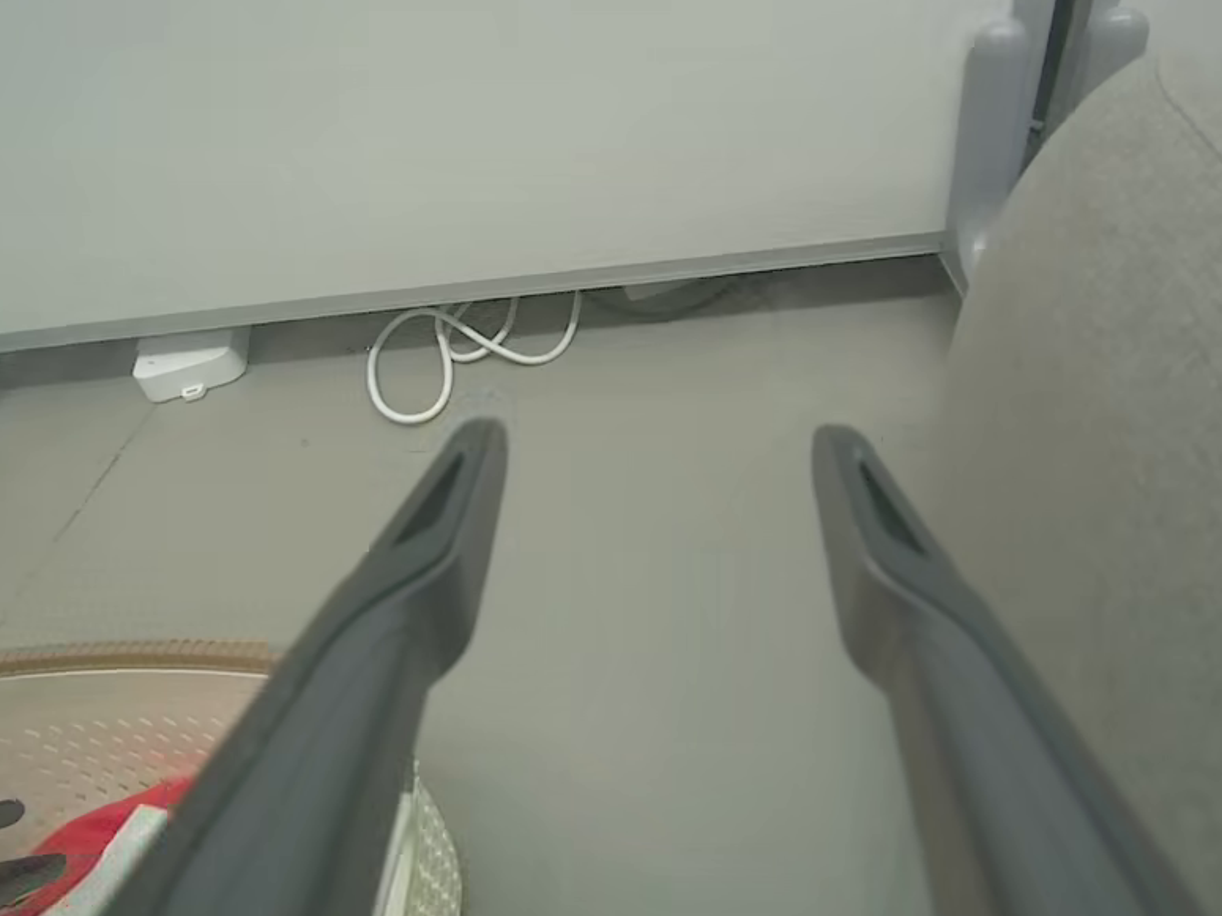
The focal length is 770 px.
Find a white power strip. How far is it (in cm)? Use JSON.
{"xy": [193, 364], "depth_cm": 71.3}
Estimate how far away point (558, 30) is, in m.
0.512
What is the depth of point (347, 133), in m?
0.561
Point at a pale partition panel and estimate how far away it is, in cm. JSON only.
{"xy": [374, 82], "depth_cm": 53.6}
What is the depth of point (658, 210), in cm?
60.8
